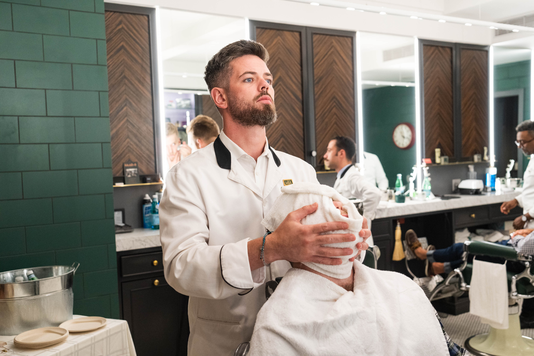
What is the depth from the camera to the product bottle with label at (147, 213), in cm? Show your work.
Opposite edges: (146, 193), (146, 228)
Physical size across the line of sight ≈ 26.3 cm
Size in pixels = 228 - 193 = 35 px
Focal length ≈ 430 px
Distance = focal length · physical size / size in pixels = 430 · 26.3 / 35 = 323.1 cm
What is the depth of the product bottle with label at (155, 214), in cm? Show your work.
Opposite edges: (155, 194), (155, 229)
Physical size across the line of sight ≈ 25.6 cm
Size in pixels = 229 - 194 = 35 px
Distance = focal length · physical size / size in pixels = 430 · 25.6 / 35 = 314.5 cm
